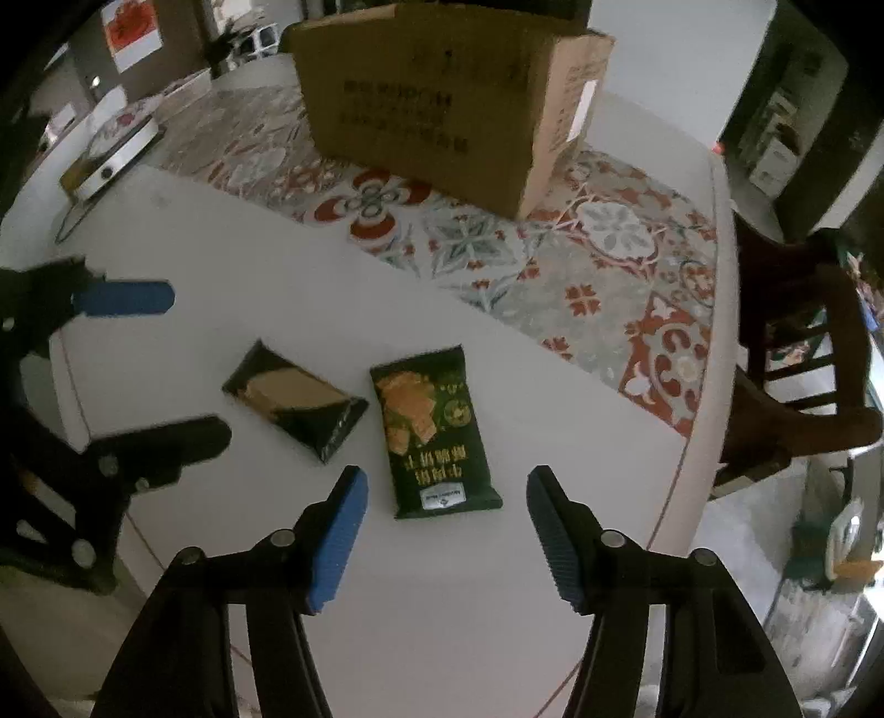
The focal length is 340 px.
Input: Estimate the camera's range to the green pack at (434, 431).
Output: about 17 cm
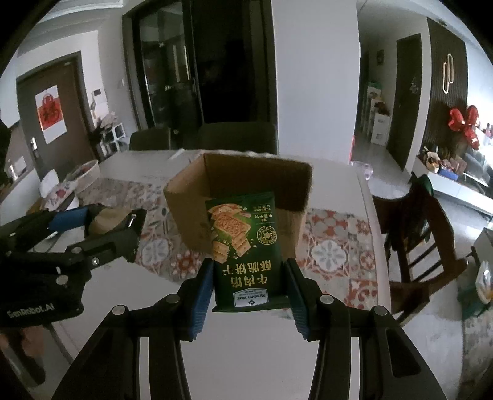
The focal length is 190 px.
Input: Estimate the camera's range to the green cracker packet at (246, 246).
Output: about 12 cm
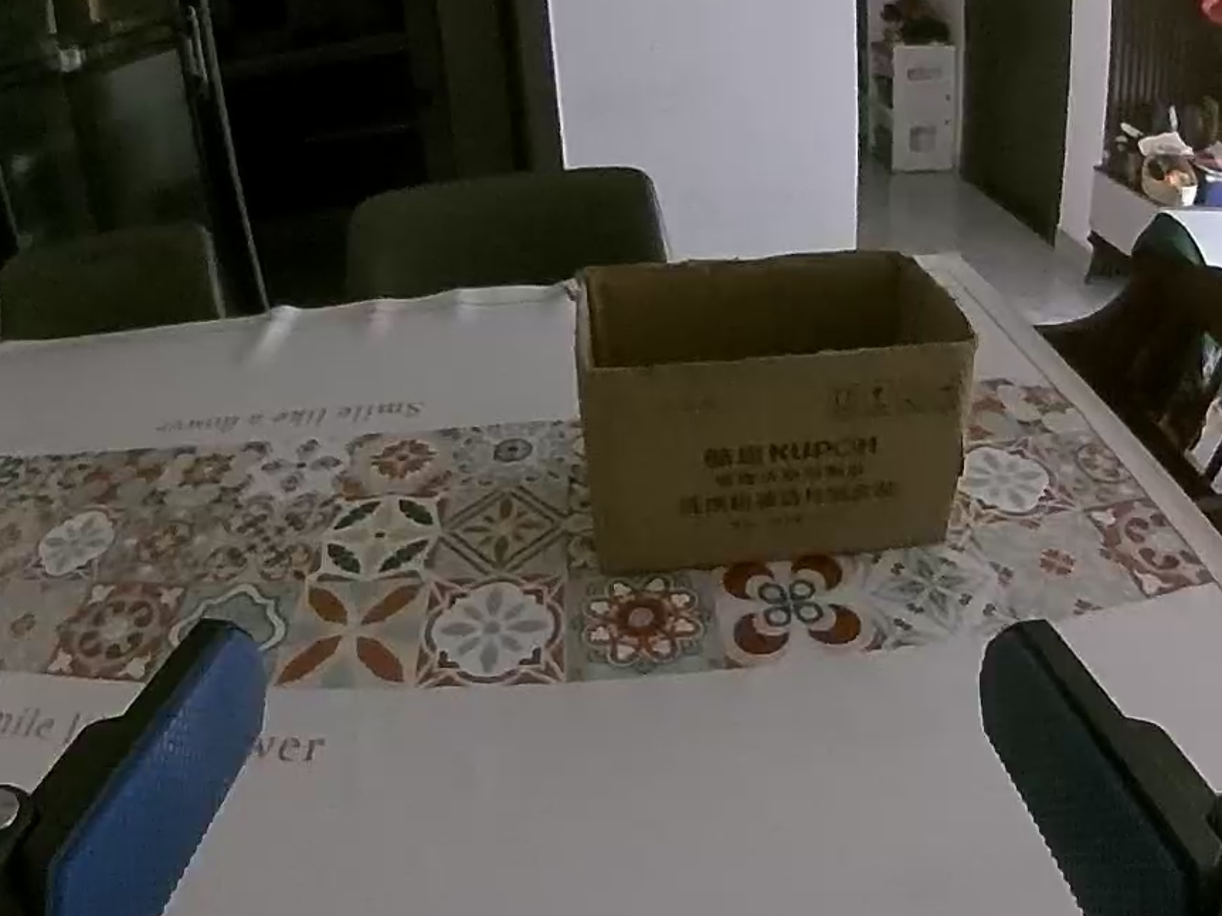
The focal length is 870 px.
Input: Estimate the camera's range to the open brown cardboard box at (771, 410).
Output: about 48 cm
